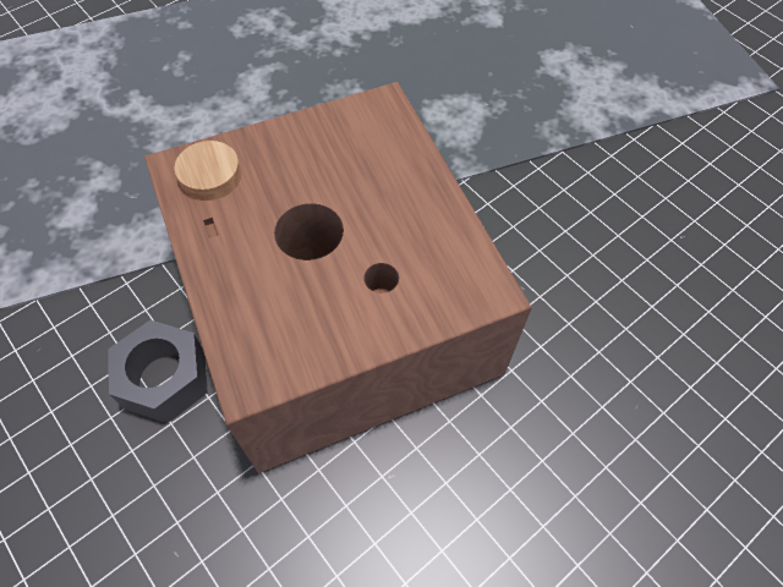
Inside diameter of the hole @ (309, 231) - 2.9 centimetres
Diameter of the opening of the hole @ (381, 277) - 1.4 centimetres
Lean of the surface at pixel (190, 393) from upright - 0 degrees
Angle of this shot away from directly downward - 30 degrees
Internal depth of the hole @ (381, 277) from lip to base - 2.1 centimetres
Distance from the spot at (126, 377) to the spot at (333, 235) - 11.2 centimetres
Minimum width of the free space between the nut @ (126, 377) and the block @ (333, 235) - 0.7 centimetres
